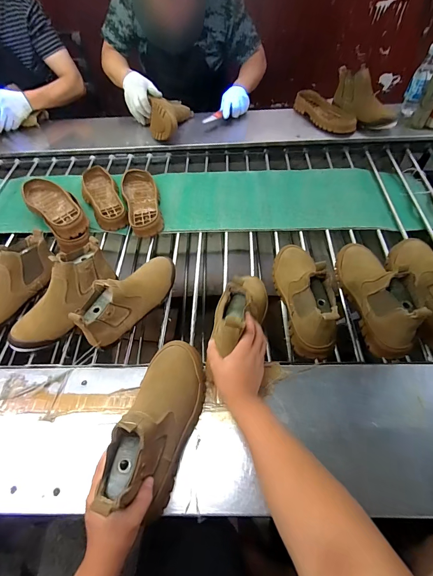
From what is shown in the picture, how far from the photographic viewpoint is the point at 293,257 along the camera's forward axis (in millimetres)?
724

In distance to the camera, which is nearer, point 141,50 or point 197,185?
point 197,185

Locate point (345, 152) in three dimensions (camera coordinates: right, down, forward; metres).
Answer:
(0.478, -0.504, 1.139)

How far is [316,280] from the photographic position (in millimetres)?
615

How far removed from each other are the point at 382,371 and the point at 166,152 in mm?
1034

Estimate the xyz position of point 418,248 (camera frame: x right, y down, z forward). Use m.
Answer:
(0.489, -0.095, 0.742)

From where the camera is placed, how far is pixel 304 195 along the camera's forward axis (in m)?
0.972

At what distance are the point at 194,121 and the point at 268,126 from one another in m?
0.305

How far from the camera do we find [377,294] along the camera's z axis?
60.9cm

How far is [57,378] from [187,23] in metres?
1.270

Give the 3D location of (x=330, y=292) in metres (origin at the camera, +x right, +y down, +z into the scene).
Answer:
(0.223, 0.008, 0.597)

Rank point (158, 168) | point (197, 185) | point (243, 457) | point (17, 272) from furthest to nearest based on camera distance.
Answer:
point (158, 168) → point (197, 185) → point (17, 272) → point (243, 457)

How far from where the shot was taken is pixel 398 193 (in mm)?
981

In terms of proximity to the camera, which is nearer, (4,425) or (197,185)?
(4,425)

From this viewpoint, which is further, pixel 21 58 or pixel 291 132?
pixel 21 58

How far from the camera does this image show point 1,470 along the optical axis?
52.2 cm

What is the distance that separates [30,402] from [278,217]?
2.463ft

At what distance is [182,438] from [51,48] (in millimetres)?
1732

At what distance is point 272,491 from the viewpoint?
1.262ft

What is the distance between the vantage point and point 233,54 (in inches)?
53.65

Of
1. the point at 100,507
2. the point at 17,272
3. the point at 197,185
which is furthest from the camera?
the point at 197,185

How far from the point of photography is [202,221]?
924mm

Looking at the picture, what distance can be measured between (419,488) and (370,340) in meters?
0.267
